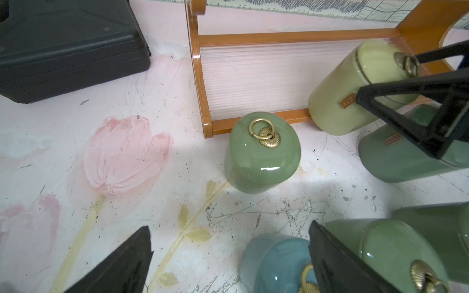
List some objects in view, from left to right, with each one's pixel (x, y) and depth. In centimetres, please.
green canister: [263, 150], 15.3 cm
green canister: [332, 106], 21.5 cm
green canister: [392, 248], 13.5 cm

